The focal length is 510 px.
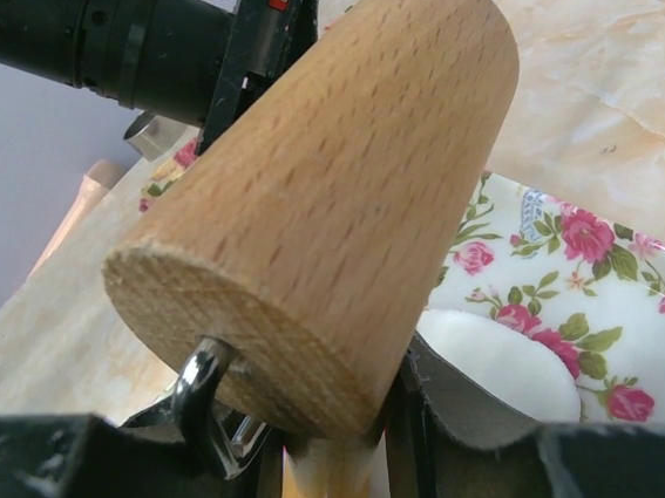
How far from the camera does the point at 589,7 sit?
29.9 centimetres

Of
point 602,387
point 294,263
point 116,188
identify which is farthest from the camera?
point 116,188

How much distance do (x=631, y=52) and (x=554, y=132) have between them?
0.061 metres

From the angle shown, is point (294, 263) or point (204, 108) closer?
point (294, 263)

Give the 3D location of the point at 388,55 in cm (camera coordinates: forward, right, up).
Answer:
(10.6, 1.2, 4.1)

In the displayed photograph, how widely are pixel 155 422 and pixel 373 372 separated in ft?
0.106

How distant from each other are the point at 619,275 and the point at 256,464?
15.9cm

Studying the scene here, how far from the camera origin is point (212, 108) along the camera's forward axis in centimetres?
22.1

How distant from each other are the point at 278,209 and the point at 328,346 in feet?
0.072

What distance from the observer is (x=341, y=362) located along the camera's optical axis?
7.4cm

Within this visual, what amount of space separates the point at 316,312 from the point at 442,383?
3.2 centimetres

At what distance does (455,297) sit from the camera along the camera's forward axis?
221 mm

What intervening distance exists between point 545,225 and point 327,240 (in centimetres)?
16.3

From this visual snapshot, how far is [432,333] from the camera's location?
8.13 inches

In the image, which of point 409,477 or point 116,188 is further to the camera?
point 116,188

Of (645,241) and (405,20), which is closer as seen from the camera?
(405,20)

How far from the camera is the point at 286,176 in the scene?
8.2cm

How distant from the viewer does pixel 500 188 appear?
0.763 feet

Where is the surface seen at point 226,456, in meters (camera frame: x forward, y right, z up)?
(0.062, -0.013, -0.025)

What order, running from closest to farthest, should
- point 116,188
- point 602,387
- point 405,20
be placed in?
point 405,20 < point 602,387 < point 116,188

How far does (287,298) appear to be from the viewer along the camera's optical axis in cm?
7.1

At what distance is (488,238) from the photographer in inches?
9.09

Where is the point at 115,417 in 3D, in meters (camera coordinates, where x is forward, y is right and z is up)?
(0.322, -0.136, -0.106)
